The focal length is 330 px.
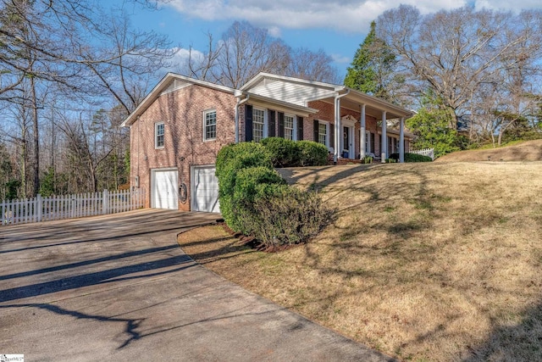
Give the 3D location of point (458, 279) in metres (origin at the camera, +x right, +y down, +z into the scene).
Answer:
(2.39, 1.25, 4.18)

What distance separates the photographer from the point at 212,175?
46.8 feet

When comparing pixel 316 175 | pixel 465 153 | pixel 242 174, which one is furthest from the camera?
pixel 465 153

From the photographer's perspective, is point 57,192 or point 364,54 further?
point 364,54

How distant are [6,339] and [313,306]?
3502 millimetres

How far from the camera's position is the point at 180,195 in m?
15.3

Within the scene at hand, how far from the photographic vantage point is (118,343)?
344 cm

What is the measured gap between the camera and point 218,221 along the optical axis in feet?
34.8

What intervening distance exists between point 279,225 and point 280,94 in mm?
12282

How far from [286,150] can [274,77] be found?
6.17 meters

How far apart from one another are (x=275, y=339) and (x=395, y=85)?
35452mm

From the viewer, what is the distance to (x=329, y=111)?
17.9m

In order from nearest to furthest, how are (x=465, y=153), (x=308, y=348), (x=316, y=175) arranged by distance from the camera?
1. (x=308, y=348)
2. (x=316, y=175)
3. (x=465, y=153)

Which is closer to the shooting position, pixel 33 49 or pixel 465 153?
pixel 33 49

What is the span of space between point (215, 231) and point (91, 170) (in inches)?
926

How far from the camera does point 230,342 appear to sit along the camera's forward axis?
345cm

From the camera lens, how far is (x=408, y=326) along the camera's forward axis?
11.7ft

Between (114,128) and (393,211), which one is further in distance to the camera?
(114,128)

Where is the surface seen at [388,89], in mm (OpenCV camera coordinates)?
(12365, -9642, 34656)

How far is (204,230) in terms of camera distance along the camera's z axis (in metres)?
9.62

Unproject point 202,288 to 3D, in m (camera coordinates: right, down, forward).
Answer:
(-1.07, 1.68, 5.14)

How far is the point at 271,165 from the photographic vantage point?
346 inches

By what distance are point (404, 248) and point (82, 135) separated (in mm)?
31849
